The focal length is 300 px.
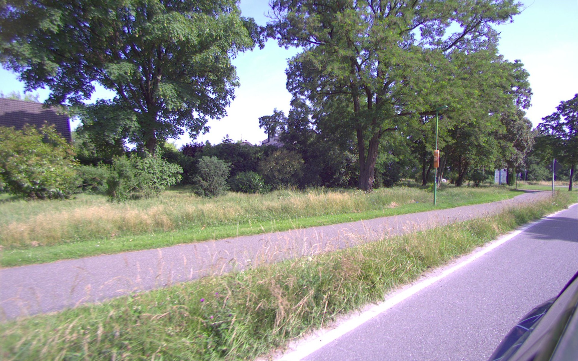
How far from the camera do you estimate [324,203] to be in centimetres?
1164

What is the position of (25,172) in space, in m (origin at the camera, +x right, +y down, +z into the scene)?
(-9.56, -0.17, 11.00)

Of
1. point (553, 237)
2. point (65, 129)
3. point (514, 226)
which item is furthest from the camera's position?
point (65, 129)

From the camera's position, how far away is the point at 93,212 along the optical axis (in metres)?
7.04

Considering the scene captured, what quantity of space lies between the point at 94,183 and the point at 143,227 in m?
5.81

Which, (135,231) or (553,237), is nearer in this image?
(135,231)

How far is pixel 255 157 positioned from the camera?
2885 cm

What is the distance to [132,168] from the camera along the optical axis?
1231 cm

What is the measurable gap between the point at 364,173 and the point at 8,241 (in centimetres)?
2020

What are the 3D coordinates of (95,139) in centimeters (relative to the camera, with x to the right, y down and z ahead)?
(-1087, -209, 1712)

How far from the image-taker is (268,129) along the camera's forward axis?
3073 centimetres

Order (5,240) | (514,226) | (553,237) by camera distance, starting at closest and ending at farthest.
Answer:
(5,240) → (553,237) → (514,226)

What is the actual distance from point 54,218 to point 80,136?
11.8m

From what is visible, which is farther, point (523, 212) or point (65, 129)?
point (65, 129)

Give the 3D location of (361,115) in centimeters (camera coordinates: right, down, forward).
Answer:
(479, -372, 1868)

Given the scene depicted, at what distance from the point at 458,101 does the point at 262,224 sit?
12.6 meters

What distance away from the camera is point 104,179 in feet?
38.3

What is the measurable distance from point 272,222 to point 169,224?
289cm

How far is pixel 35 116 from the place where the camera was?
24484mm

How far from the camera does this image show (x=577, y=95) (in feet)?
104

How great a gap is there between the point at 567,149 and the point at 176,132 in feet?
125

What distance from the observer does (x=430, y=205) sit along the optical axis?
1461 cm

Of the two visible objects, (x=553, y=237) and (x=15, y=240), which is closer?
(x=15, y=240)
